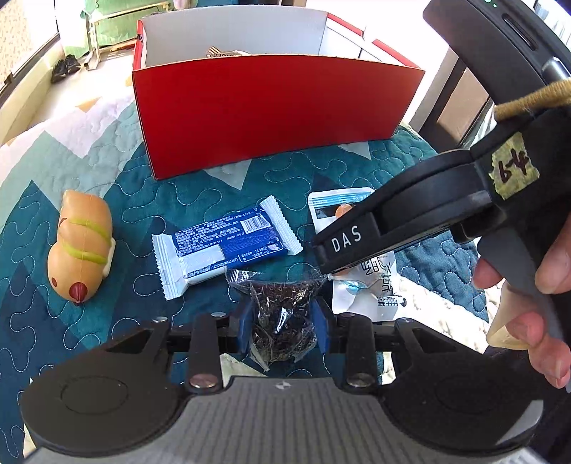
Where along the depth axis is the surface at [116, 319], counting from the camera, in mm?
149 millimeters.
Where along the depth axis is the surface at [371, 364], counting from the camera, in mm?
67 millimeters.
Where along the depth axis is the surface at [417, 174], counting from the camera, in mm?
97 millimeters.
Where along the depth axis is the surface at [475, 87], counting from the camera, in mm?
465 millimeters.
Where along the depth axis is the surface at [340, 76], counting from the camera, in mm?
185 millimeters.
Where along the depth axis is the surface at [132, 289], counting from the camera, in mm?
163 millimeters.
